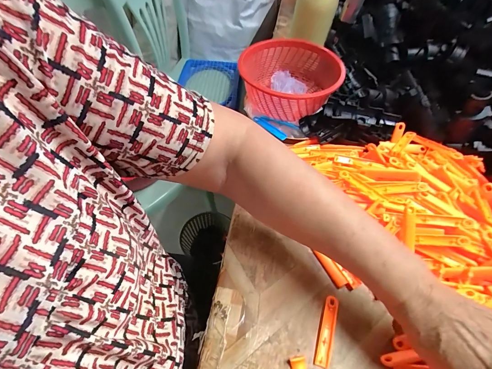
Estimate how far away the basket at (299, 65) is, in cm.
47.6
